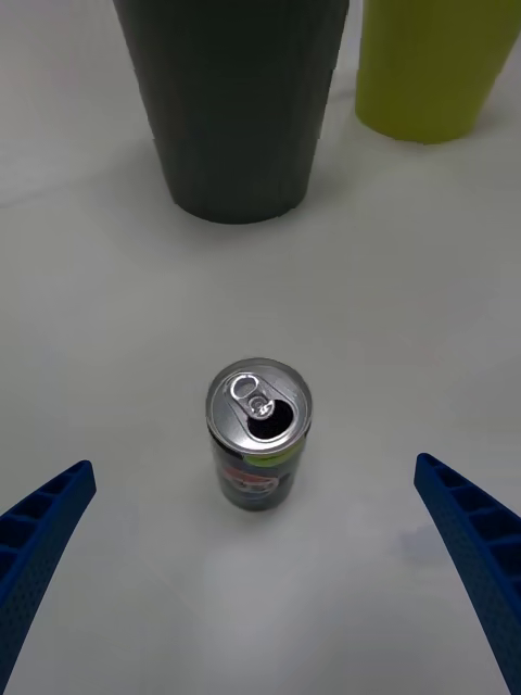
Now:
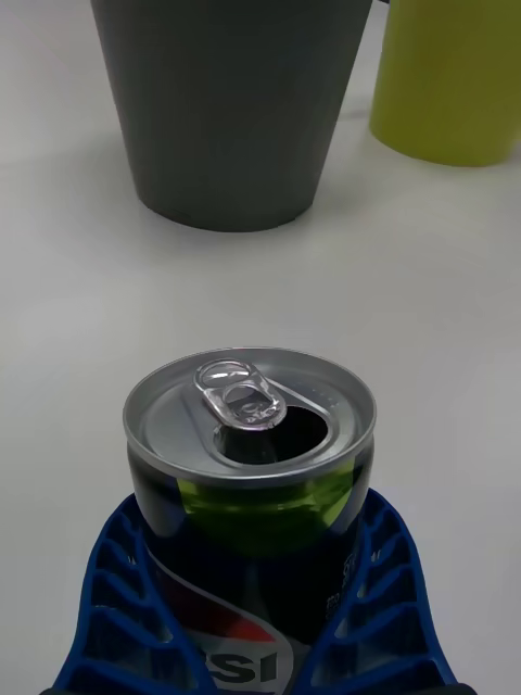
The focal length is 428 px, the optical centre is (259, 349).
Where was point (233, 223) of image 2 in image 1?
[245, 217]
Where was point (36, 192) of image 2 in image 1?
[94, 201]
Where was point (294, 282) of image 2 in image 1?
[293, 262]
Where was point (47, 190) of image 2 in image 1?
[101, 198]
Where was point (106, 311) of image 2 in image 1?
[163, 293]
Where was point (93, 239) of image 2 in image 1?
[144, 238]
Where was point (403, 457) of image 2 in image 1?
[365, 380]
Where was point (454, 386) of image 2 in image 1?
[404, 332]
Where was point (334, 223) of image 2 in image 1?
[323, 208]
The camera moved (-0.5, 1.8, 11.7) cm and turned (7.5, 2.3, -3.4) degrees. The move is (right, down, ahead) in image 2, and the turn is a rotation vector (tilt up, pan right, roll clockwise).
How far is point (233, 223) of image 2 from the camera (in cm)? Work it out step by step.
In image 1: (245, 217)
Lens distortion: small
With the camera's turn undone = (245, 217) rotated by (-7.5, -2.3, 3.4) degrees = (234, 275)
Parallax in y = 275 − 223 = 52 px
Pixels from centre = 275 − 349 = -74 px
Depth = (focal length × move down − pixels from centre × move ahead) / parallax = (428 × 1.8 − (-74) × 11.7) / 52 = (770.4 − (-865.8)) / 52 = 1636.2 / 52 = 31.5 cm
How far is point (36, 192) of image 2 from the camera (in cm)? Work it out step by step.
In image 1: (94, 201)
Lens distortion: small
With the camera's turn undone = (94, 201) rotated by (-7.5, -2.3, 3.4) degrees = (88, 250)
Parallax in y = 250 − 192 = 58 px
Pixels from centre = 250 − 349 = -99 px
Depth = (focal length × move down − pixels from centre × move ahead) / parallax = (428 × 1.8 − (-99) × 11.7) / 58 = (770.4 − (-1158.3)) / 58 = 1928.7 / 58 = 33.3 cm
